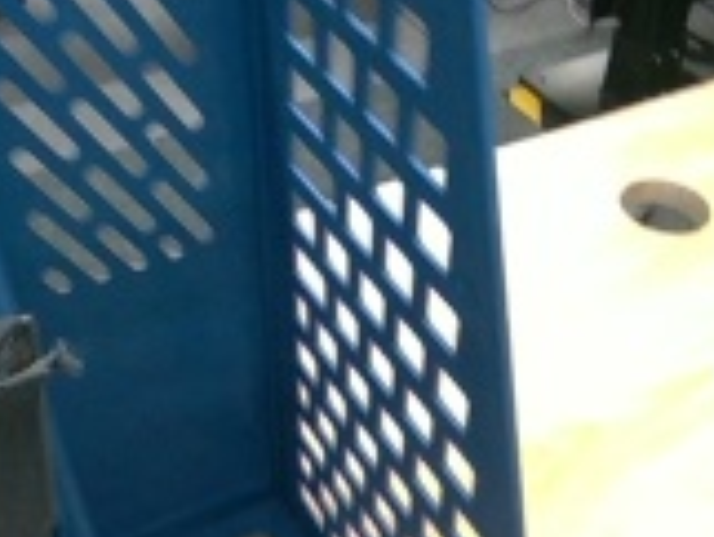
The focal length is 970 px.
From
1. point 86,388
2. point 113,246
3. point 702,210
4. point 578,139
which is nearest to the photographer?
point 113,246

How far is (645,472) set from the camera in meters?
0.39

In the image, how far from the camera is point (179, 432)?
1.055ft

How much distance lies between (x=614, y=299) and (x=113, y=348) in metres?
0.27

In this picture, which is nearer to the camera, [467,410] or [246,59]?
[467,410]

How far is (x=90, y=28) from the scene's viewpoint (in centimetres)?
22.1

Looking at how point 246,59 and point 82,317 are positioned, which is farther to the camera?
point 82,317

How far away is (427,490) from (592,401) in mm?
200

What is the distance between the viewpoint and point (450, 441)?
21.5 cm

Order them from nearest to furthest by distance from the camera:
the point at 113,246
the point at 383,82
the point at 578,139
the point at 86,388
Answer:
1. the point at 383,82
2. the point at 113,246
3. the point at 86,388
4. the point at 578,139

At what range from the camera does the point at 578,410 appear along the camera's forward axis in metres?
0.41

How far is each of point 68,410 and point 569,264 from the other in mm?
279

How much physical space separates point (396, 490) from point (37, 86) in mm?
134

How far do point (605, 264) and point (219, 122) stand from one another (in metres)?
0.29

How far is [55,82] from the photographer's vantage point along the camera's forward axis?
0.736 ft

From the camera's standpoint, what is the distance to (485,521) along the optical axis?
0.21 metres

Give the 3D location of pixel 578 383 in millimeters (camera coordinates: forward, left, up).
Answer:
(425, -98, -51)

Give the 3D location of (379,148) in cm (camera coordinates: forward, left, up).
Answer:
(20.0, -0.5, 2.5)

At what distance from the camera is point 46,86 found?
0.22 m

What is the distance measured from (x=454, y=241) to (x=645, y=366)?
0.28 meters

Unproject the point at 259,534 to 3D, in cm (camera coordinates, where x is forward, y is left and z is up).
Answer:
(35.5, 3.6, -9.9)

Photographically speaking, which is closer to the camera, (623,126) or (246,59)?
(246,59)

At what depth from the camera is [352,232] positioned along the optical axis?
227 millimetres
